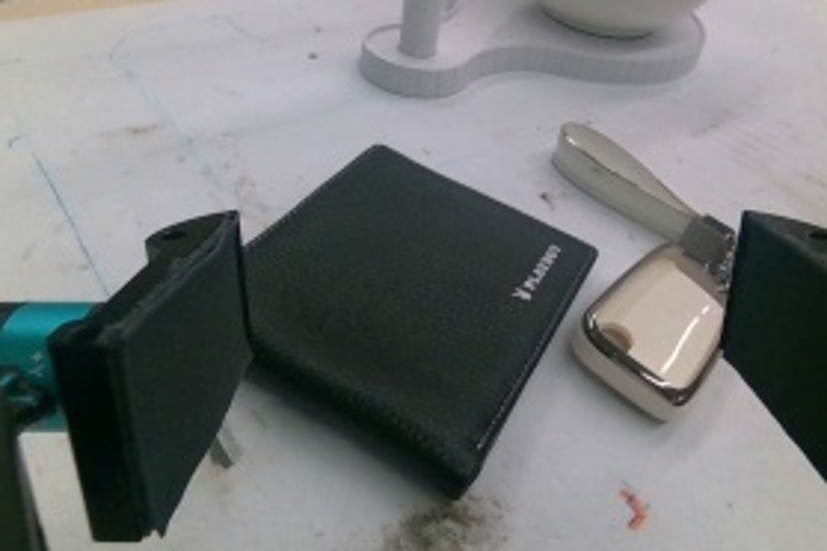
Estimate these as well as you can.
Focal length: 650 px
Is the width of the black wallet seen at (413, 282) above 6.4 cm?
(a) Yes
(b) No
(a) Yes
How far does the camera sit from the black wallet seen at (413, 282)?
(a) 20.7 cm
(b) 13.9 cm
(a) 20.7 cm
